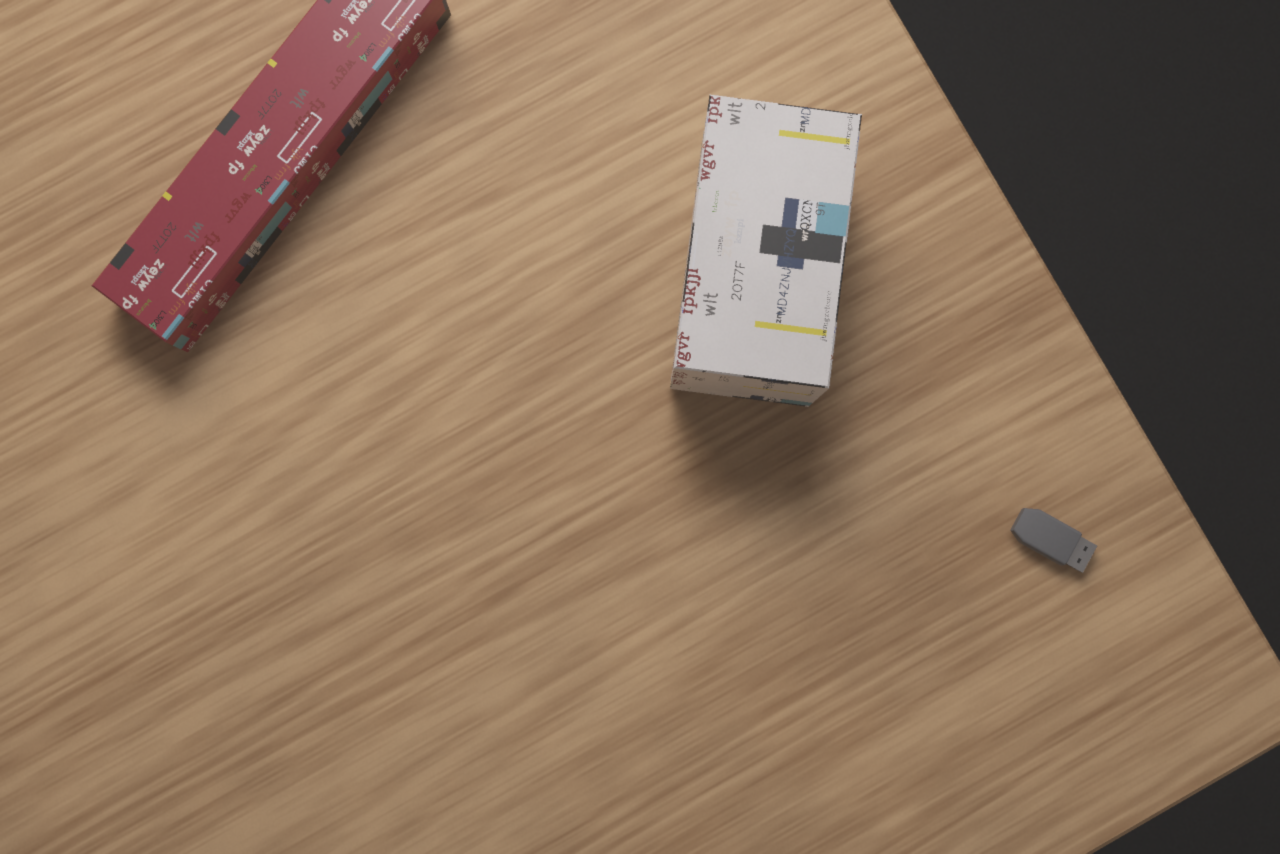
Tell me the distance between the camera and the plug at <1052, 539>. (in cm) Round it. Roughly 68 centimetres.
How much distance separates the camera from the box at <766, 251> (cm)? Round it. The box at <766, 251> sits about 62 centimetres away.
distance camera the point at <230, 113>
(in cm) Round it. Depth: 67 centimetres.
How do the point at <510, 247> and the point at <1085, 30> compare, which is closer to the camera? The point at <510, 247> is closer.
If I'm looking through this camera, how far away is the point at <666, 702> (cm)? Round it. Roughly 68 centimetres from the viewpoint.
